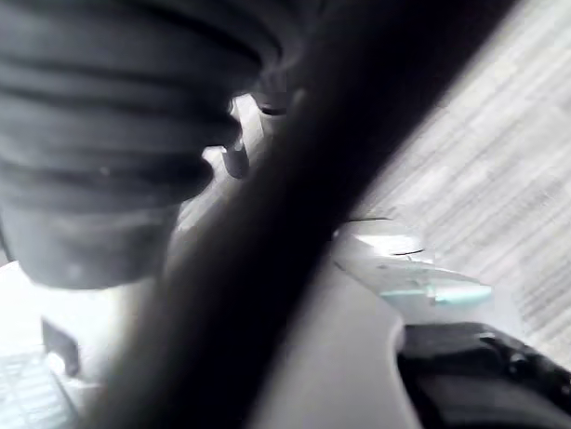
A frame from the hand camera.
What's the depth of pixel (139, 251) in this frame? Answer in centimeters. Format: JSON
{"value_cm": 8.2}
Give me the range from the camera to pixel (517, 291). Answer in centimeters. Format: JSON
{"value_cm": 52.4}
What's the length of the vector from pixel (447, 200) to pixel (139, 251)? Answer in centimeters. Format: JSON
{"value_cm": 62.8}
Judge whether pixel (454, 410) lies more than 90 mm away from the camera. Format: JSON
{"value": false}
